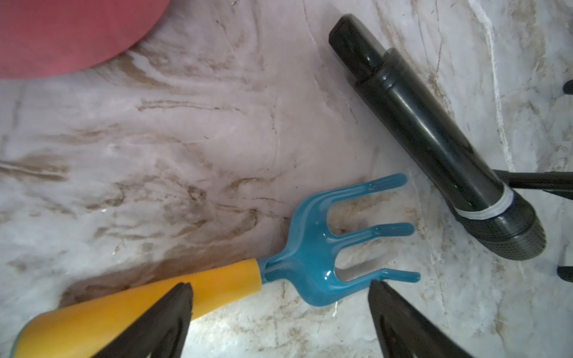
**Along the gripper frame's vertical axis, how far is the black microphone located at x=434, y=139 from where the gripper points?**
You'd move 4.6 centimeters up.

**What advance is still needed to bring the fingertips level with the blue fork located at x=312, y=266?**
Roughly 3.3 centimeters.

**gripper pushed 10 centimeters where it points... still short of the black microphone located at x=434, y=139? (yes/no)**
No

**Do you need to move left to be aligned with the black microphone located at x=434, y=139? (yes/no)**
No

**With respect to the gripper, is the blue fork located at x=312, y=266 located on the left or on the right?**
Going by the photo, right.

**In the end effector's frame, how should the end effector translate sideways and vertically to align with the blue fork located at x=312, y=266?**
The gripper should go 2.0 centimeters right and 2.1 centimeters down.

